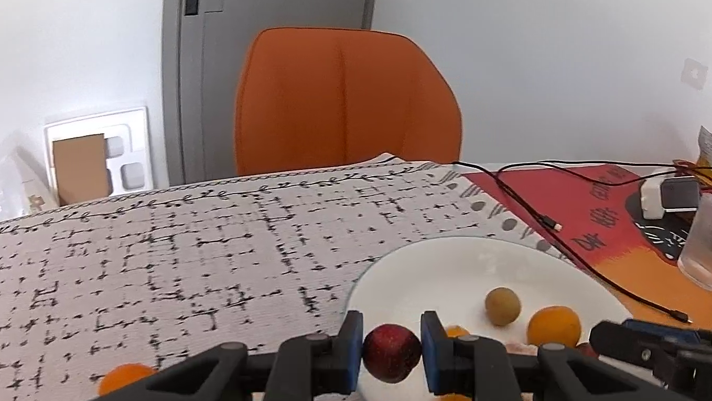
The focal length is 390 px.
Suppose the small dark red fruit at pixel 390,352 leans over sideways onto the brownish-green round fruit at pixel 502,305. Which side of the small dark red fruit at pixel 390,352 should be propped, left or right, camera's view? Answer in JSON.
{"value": "right"}
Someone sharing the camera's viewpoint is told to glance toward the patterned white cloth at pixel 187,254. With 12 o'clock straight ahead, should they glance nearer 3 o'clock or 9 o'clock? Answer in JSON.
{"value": "9 o'clock"}
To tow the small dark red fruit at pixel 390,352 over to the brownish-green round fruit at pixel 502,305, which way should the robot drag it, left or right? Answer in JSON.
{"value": "right"}
